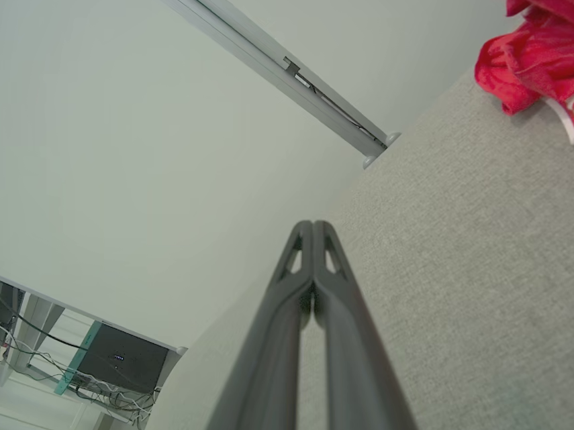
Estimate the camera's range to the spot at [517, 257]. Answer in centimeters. roughly 16.7 cm
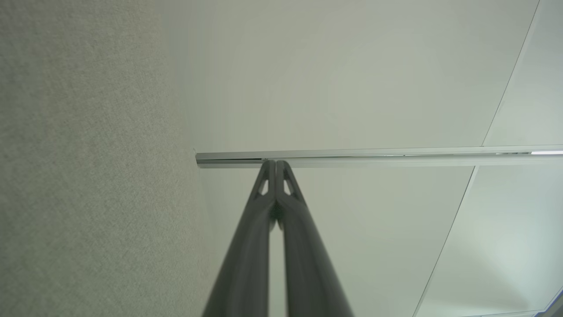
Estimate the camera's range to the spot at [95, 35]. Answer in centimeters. roughly 18.8 cm
